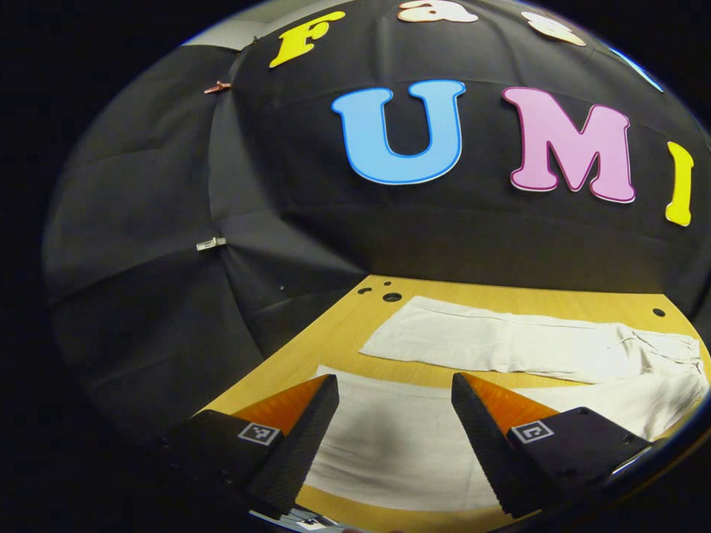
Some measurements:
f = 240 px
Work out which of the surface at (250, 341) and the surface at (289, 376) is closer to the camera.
The surface at (289, 376).
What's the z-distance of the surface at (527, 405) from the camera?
Approx. 79mm.
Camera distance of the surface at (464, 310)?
Approx. 532mm.
